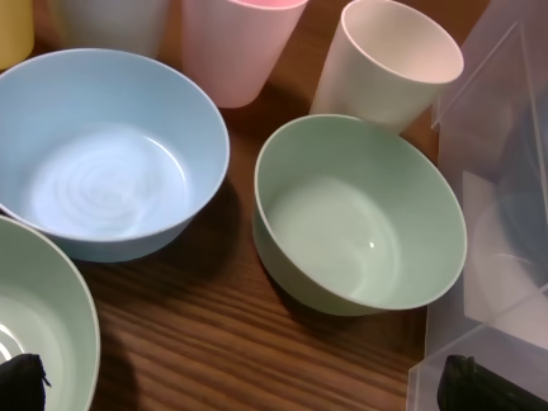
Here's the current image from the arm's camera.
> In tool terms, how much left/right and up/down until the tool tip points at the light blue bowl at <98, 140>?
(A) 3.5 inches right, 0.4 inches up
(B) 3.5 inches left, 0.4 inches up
B
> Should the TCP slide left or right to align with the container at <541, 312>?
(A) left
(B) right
B
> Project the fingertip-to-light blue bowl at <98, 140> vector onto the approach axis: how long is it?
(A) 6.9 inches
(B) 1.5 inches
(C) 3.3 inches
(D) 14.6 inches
A
